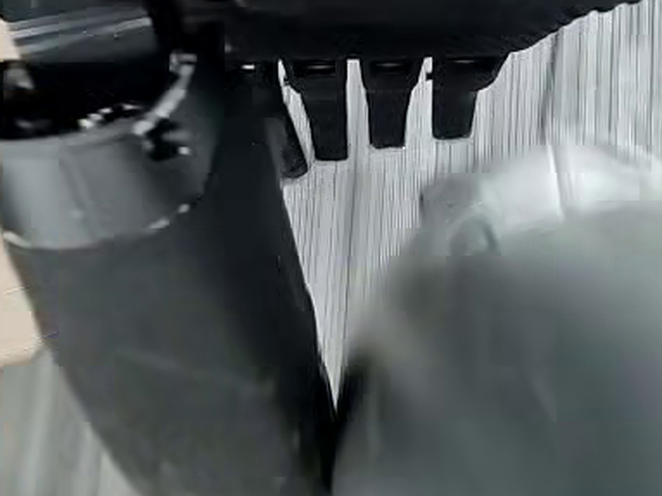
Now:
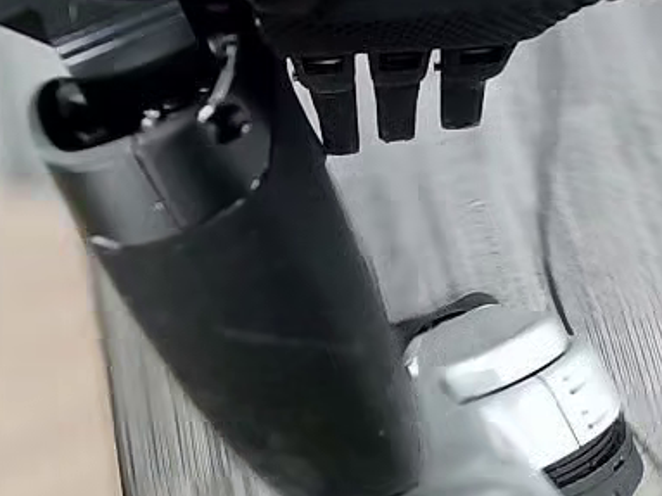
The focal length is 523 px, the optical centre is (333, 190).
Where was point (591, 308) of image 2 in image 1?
[464, 230]
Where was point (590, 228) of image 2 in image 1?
[491, 158]
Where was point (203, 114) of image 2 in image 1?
moved
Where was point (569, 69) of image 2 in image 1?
hidden
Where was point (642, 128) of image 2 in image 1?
[577, 80]
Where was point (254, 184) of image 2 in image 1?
moved
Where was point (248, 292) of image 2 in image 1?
on the gripper
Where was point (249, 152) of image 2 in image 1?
moved
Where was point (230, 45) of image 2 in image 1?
on the gripper
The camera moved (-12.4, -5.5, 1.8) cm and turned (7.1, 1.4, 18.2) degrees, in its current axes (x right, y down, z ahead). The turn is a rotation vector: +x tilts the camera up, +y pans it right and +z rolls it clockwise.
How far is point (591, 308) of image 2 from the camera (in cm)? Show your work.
Match in image 1: (464, 230)
Lens distortion: small
Corrected for the turn = (464, 230) rotated by (-7.1, -1.4, -18.2) degrees = (468, 253)
Disparity in x = 468 - 591 = -123 px
Pixels from centre = 468 - 333 = 135 px
Depth = (focal length * move right - pixels from centre * move ahead) / disparity = (523 * (-12.4) - 135 * 1.8) / (-123) = (-6485.2 - 243) / (-123) = -6728.2 / (-123) = 54.7 cm
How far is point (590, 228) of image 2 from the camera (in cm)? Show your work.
Match in image 1: (491, 158)
Lens distortion: small
Corrected for the turn = (491, 158) rotated by (-7.1, -1.4, -18.2) degrees = (469, 177)
Disparity in x = 469 - 590 = -121 px
Pixels from centre = 469 - 333 = 136 px
Depth = (focal length * move right - pixels from centre * move ahead) / disparity = (523 * (-12.4) - 136 * 1.8) / (-121) = (-6485.2 - 244.8) / (-121) = -6730 / (-121) = 55.6 cm
